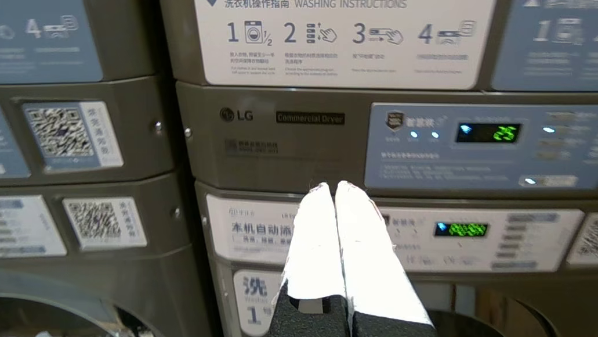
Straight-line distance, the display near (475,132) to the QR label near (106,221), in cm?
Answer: 49.9
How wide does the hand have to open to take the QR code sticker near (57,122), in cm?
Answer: 6.5
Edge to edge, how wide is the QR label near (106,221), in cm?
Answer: 9.7
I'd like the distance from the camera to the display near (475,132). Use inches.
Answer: 16.6
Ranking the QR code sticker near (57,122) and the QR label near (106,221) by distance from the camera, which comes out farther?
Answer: QR label
